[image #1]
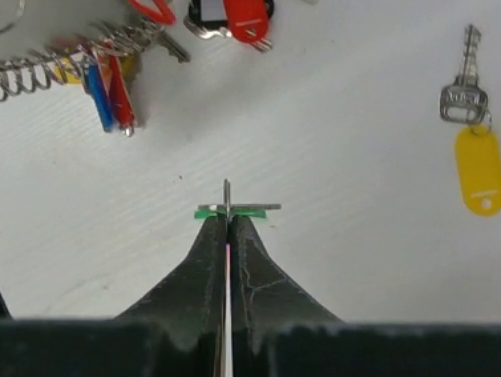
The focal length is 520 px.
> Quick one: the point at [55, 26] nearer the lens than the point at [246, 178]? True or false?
true
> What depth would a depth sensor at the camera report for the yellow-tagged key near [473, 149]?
roughly 10.9in
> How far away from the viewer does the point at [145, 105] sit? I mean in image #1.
roughly 11.8in
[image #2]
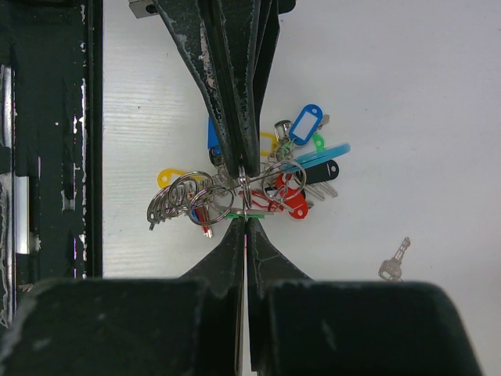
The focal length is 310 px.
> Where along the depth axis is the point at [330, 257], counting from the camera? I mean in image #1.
roughly 11.5in
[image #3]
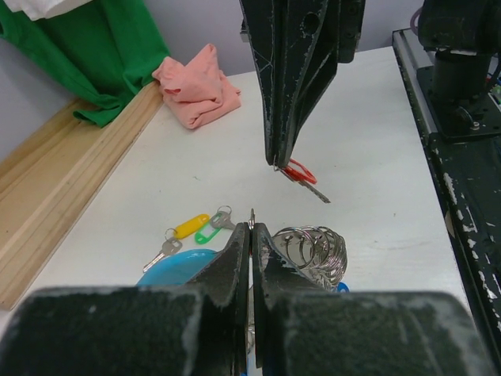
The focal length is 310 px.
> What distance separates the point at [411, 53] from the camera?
roughly 21.9in
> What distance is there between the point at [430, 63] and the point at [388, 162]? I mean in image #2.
roughly 4.8in
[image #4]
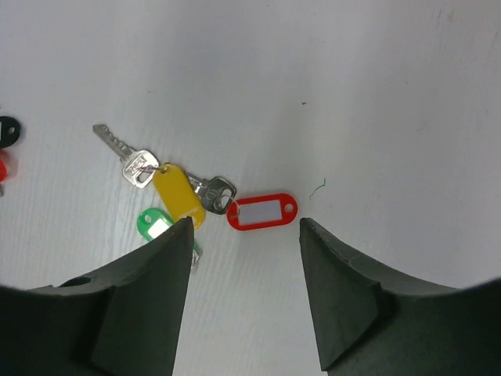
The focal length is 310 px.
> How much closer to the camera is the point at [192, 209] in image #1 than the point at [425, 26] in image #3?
2.2in
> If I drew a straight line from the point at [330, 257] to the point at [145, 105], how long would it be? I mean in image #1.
roughly 5.4in
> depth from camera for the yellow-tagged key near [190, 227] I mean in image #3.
roughly 15.1in
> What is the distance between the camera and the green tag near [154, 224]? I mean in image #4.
roughly 8.3in
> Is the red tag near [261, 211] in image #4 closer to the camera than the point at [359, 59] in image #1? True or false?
true
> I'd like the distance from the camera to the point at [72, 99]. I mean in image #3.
roughly 29.6in
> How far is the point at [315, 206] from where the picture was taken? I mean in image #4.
roughly 8.4in
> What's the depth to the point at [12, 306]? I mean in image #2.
roughly 10.5in
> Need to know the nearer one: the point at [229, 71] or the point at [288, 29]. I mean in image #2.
the point at [229, 71]
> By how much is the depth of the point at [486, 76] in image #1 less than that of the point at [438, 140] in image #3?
3.8in
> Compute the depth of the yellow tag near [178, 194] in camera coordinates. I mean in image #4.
roughly 8.2in
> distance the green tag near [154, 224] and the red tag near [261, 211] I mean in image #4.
roughly 3.0in
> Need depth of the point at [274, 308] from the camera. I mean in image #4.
roughly 8.7in
